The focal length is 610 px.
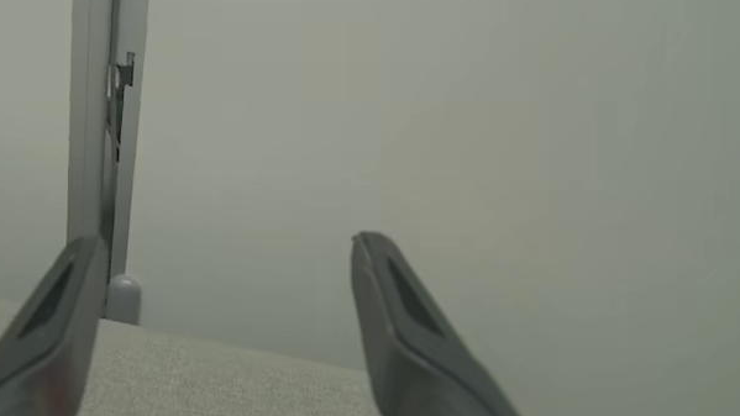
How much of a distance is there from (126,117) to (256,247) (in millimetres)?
198

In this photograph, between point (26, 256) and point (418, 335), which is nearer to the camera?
point (418, 335)

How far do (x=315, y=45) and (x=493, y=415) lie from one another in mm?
544

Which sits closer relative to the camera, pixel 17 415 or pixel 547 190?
pixel 17 415

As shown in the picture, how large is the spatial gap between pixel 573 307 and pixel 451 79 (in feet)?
0.907

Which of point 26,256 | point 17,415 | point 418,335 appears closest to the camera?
point 17,415

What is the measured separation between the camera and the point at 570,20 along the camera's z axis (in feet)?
1.937

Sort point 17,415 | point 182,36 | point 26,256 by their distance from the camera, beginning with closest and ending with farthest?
point 17,415 < point 182,36 < point 26,256

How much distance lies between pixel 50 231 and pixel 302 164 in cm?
29.5

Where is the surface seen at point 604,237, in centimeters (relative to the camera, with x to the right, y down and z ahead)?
(22.4, 2.9, 67.1)

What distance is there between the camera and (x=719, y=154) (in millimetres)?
644

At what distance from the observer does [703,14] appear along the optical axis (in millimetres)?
596

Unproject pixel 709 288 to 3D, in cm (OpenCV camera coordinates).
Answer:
(32.9, 7.9, 69.5)

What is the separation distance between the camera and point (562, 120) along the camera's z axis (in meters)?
0.624

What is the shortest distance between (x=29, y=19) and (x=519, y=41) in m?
0.468

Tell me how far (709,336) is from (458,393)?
72.6 centimetres

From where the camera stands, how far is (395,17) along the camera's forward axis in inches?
22.84

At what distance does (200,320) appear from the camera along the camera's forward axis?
69.5 centimetres

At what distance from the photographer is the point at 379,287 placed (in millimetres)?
94

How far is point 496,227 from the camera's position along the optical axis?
0.662m

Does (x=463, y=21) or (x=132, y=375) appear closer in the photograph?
(x=132, y=375)

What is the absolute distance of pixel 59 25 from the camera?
21.68 inches

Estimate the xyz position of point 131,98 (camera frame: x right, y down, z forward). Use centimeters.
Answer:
(-24.3, -11.4, 59.3)
